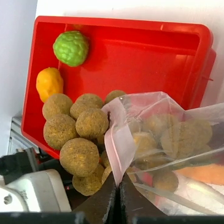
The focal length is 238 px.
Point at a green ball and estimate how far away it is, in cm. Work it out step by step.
Location: (71, 48)
Opposite edges: (59, 60), (84, 36)
Size in the image = sqrt((84 - 59)^2 + (60 - 36)^2) = 35 px
Actual size: about 7.5 cm
Distance = focal length * actual size / size in the image = 238 * 7.5 / 35 = 51.0 cm
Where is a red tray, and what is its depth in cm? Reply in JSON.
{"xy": [153, 55], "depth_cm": 44.2}
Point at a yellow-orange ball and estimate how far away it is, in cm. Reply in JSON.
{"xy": [49, 83], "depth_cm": 56.8}
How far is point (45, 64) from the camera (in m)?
0.60
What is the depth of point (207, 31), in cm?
30.3
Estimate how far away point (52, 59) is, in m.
0.60
